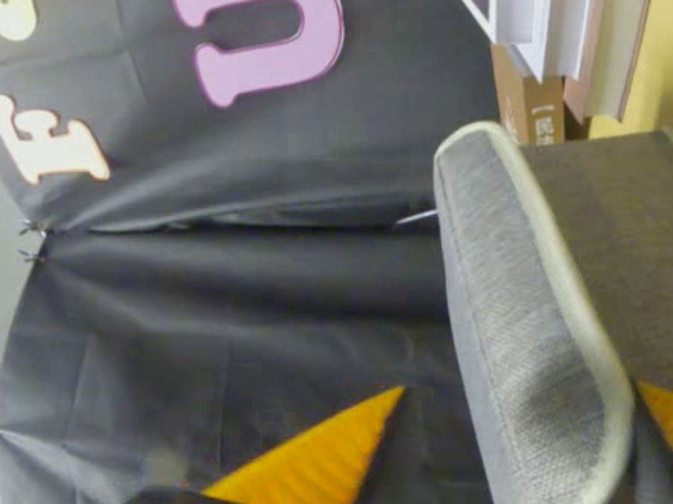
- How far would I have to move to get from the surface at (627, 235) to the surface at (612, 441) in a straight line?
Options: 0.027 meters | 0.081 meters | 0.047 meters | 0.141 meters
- 0.141 meters
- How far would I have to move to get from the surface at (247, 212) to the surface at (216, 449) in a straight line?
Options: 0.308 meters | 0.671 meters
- 0.671 meters
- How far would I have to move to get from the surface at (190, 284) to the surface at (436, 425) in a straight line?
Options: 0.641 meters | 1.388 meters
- 0.641 meters
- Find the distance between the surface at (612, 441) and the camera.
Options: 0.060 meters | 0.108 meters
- 0.108 meters
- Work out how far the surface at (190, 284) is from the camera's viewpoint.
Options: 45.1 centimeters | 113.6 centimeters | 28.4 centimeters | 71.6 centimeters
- 113.6 centimeters
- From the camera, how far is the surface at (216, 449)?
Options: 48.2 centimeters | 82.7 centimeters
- 82.7 centimeters
